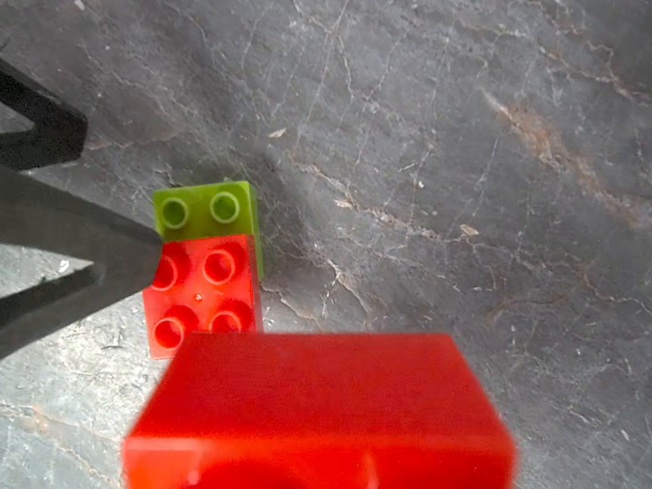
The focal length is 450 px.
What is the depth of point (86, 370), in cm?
17.1
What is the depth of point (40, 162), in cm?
14.8
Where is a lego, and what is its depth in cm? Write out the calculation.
Location: (201, 295)
Endpoints: (143, 302), (257, 290)
Span in the image = √((257 - 143)² + (302 - 290)²) = 115 px
True span ≈ 3.3 cm
Distance from the camera = focal length × true span / span in the image = 450 × 3.3 / 115 = 12.9 cm
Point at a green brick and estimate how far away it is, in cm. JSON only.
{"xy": [196, 212], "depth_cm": 14.3}
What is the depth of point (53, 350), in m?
0.170
